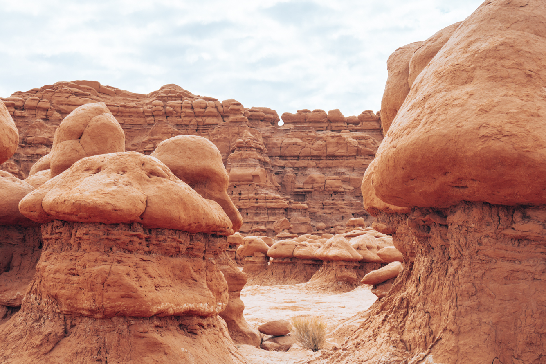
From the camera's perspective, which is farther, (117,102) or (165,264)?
(117,102)

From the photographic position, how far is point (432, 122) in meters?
3.54

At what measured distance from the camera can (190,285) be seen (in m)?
6.58

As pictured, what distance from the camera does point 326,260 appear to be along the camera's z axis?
18.3 meters

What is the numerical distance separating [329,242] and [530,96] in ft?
50.0

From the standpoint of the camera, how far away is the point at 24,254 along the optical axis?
7601 millimetres

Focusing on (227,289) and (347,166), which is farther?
(347,166)

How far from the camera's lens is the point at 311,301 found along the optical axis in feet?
49.5

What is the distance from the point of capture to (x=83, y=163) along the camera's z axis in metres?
6.59

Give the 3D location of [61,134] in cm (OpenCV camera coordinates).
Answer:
(-355, -79, 812)

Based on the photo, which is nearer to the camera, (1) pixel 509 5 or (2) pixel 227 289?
(1) pixel 509 5

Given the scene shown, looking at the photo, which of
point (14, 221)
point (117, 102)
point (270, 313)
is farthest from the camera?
point (117, 102)

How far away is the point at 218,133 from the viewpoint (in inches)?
1693

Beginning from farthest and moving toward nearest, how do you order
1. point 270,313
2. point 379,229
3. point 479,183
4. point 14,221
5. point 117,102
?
point 117,102 > point 270,313 > point 14,221 > point 379,229 > point 479,183

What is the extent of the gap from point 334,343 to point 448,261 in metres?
6.04

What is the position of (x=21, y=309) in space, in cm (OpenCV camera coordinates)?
(-341, 173, 655)

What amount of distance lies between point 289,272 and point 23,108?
2919 cm

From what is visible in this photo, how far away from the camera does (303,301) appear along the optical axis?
15190 mm

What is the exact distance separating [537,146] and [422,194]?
32.6 inches

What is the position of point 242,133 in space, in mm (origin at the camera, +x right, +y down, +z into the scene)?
(-2665, -4270, 43052)

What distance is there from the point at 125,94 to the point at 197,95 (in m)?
6.52

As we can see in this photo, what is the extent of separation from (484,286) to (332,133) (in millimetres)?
41890

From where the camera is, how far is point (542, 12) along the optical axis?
3838mm
